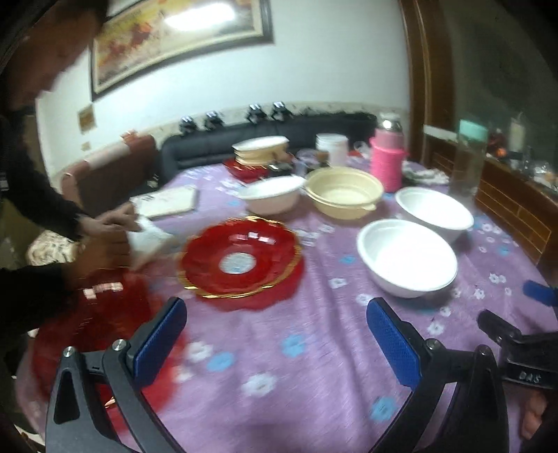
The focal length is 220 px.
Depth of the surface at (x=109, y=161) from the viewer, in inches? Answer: ~41.6 inches
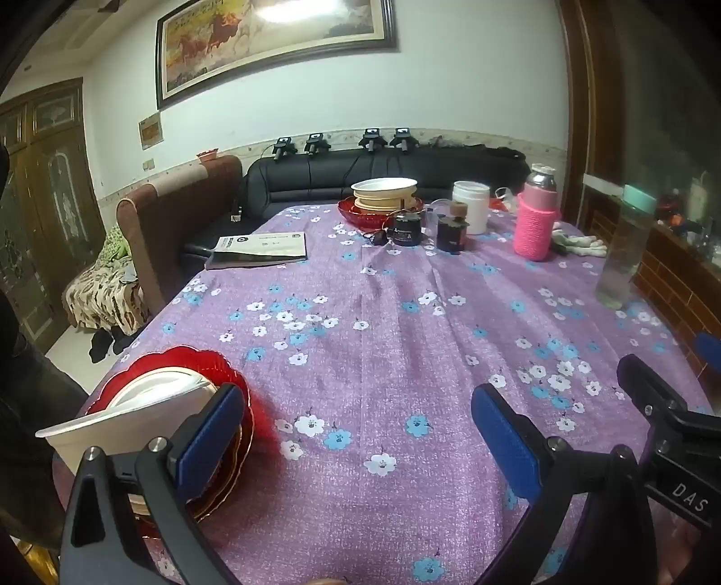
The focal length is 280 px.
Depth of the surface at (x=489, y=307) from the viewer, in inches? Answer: ~14.4 inches
